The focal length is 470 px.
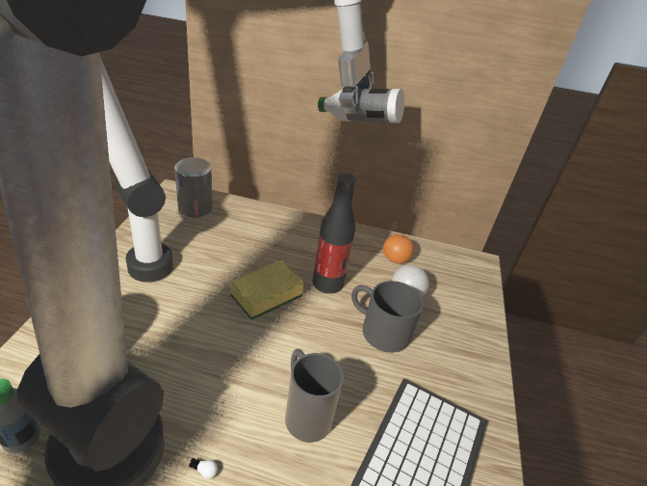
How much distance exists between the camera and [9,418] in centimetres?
54.3

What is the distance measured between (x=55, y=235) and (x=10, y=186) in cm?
4.7

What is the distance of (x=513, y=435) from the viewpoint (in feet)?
2.307

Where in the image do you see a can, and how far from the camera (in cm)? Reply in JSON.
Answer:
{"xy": [194, 187], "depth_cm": 95.6}

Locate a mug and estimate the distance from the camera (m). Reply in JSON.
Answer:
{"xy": [385, 325], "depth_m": 0.756}

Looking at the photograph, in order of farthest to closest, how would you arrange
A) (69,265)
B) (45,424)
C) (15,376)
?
(15,376)
(45,424)
(69,265)

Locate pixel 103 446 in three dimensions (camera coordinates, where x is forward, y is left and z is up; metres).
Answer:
(0.485, 0.230, -0.213)

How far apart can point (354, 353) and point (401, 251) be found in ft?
0.814

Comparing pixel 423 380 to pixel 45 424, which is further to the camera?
pixel 423 380

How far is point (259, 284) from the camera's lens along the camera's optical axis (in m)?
0.825

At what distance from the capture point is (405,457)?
639 mm

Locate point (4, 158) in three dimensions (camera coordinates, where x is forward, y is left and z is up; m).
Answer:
(0.325, 0.226, 0.060)

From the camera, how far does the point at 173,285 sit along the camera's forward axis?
845 mm

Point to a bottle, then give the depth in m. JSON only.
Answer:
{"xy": [8, 417], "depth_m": 0.542}

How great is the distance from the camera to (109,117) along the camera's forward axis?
64.5 cm

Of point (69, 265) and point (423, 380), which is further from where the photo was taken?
point (423, 380)

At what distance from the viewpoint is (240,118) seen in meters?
1.173

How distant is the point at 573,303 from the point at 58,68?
7.030 feet

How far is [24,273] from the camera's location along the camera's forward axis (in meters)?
0.389

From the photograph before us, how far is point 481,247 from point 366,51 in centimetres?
60.5
